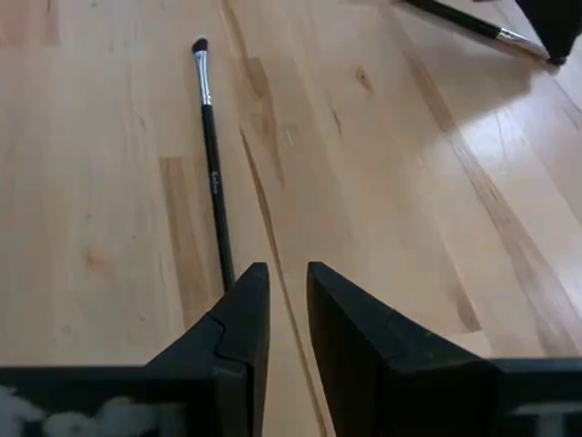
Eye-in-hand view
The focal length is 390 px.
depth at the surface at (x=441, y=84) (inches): 10
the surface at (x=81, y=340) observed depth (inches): 6
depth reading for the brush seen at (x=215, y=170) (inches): 7
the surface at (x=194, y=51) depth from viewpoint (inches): 9
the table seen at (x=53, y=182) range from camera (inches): 7
